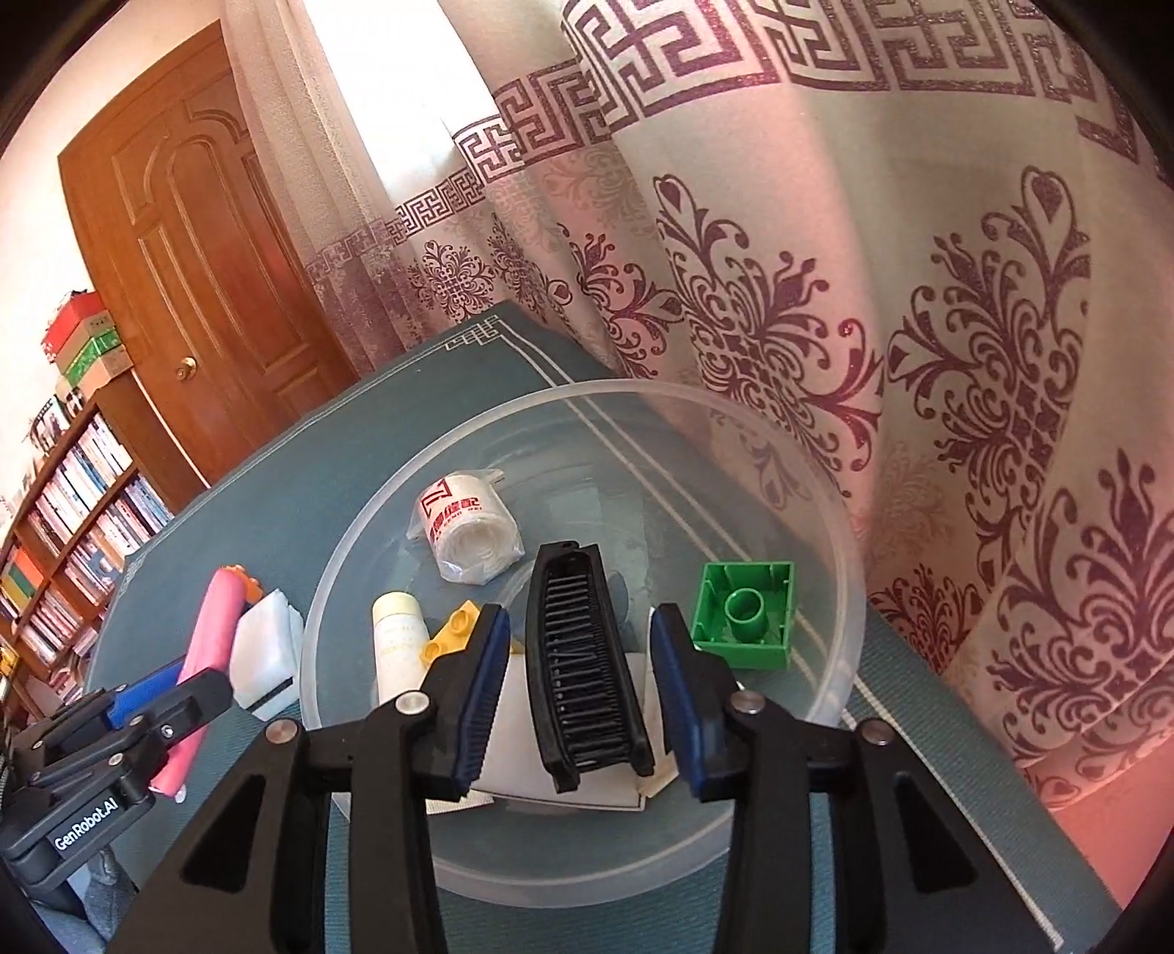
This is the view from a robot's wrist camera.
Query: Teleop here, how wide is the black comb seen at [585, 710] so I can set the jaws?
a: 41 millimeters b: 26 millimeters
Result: b
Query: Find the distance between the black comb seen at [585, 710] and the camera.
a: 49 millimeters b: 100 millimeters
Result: b
